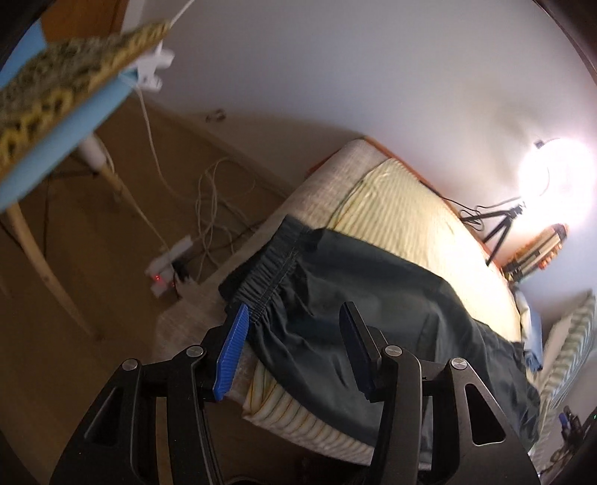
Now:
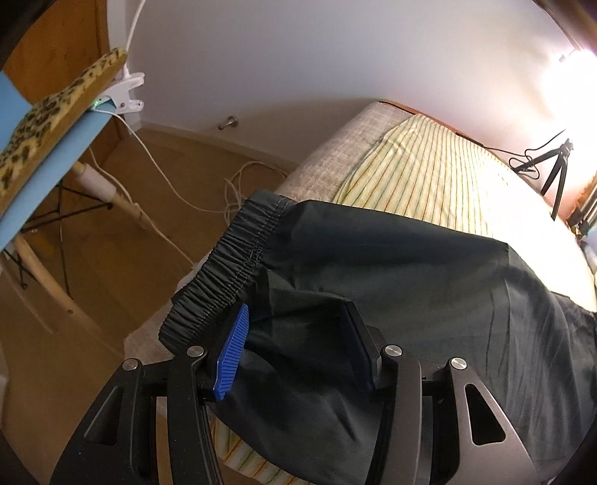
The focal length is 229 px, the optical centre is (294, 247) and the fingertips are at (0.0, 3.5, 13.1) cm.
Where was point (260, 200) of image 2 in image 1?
[293, 221]
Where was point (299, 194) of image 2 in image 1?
[303, 218]
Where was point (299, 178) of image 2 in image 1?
[302, 203]
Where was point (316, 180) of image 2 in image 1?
[315, 209]
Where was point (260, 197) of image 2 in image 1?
[292, 219]
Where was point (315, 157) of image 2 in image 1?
[312, 187]
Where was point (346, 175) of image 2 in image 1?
[335, 208]
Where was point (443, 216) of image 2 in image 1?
[397, 251]
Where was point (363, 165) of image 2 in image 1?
[348, 202]
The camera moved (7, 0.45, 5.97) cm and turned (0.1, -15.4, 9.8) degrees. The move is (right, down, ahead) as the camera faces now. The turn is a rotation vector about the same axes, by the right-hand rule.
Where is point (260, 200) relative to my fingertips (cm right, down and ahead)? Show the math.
Same point in image 1: (293, 221)
Lens distortion: small
With the camera's turn undone = (293, 221) rotated by (-0.1, 15.4, -9.8) degrees = (351, 216)
Parallax in x = 351 - 260 = 91 px
Pixels from centre = 351 - 294 = 57 px
Depth = (focal length · move right - pixels from centre · move ahead) / parallax = (229 · 7 - 57 · 5.97) / 91 = (1603 - 340.29) / 91 = 1262.71 / 91 = 13.9 cm
Right of the camera = (x - centre x) · depth / focal length = (260 - 294) · 13.9 / 229 = -2.1 cm
Down from the camera = (y - centre y) · depth / focal length = (200 - 247) · 13.9 / 229 = -2.9 cm
Offset = (right, down, depth) - fingertips = (-2.1, -2.9, 13.9) - (0.0, 3.5, 13.1) = (-2.1, -6.4, 0.8) cm
If I closed now, would that point be between the fingertips? no
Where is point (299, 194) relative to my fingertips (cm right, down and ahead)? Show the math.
Same point in image 1: (303, 218)
Lens distortion: small
With the camera's turn undone = (303, 218) rotated by (-0.1, 15.4, -9.8) degrees = (361, 211)
Parallax in x = 361 - 299 = 62 px
Pixels from centre = 361 - 294 = 67 px
Depth = (focal length · move right - pixels from centre · move ahead) / parallax = (229 · 7 - 67 · 5.97) / 62 = (1603 - 399.99) / 62 = 1203.01 / 62 = 19.4 cm
Right of the camera = (x - centre x) · depth / focal length = (299 - 294) · 19.4 / 229 = 0.4 cm
Down from the camera = (y - centre y) · depth / focal length = (194 - 247) · 19.4 / 229 = -4.5 cm
Offset = (right, down, depth) - fingertips = (0.4, -4.5, 19.4) - (0.0, 3.5, 13.1) = (0.4, -8.0, 6.3) cm
If I closed now, would that point be between the fingertips? no
